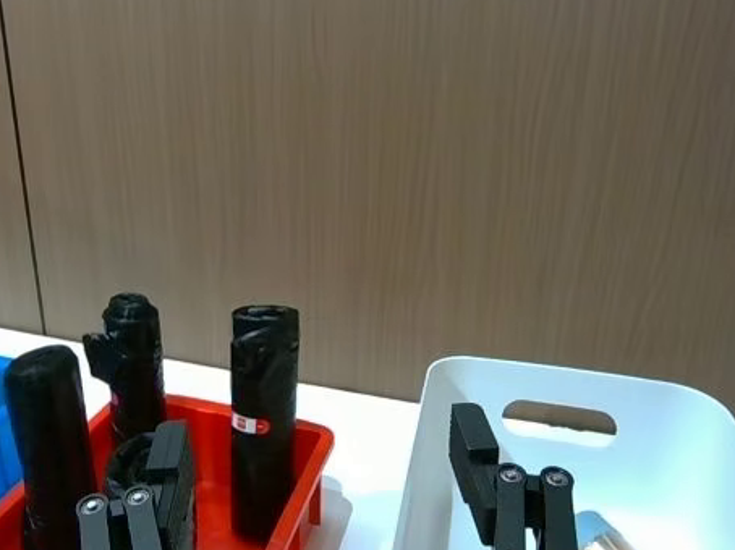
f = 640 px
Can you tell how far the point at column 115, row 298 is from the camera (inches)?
The depth is 17.2 inches.
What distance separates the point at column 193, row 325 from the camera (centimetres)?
Depth: 66.5 centimetres.
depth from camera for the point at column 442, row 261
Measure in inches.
Maybe 22.9 inches.
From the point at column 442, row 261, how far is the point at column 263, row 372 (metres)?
About 0.227 metres, straight-line.
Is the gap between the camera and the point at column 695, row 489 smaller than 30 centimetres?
No.
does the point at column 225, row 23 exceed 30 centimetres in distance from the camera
Yes.
